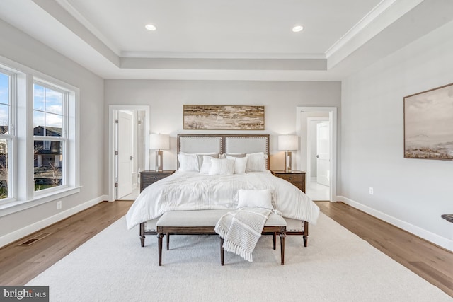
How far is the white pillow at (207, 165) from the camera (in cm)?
410.9
